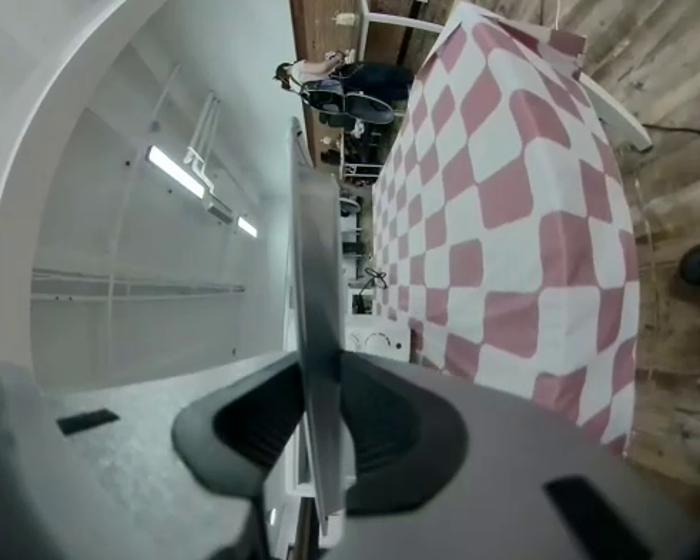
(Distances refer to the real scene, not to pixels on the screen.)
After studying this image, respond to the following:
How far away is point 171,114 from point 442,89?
142.24 inches

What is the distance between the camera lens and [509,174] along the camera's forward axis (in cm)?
19.8

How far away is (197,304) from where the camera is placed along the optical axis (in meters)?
3.738

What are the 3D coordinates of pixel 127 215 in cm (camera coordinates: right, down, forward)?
(-272.5, -70.4, 177.0)

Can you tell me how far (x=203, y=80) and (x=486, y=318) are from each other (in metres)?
3.917

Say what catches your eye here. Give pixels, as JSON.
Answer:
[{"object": "tray", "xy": [315, 301]}]

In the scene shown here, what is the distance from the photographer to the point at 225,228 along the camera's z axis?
4.551 metres

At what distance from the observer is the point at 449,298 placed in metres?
0.345

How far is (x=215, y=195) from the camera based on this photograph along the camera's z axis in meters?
2.966

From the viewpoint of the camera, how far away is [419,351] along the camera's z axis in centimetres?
45.2

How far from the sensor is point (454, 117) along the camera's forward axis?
0.920 ft

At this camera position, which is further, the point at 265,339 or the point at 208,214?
the point at 265,339

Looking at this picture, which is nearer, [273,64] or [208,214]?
[273,64]

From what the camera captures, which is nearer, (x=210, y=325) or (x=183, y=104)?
(x=183, y=104)

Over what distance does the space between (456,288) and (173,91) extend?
12.585 ft

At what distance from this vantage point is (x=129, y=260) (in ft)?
6.274

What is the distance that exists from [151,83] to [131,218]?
5.812 ft

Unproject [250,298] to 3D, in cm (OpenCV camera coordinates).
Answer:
(-285.3, 58.7, 583.9)
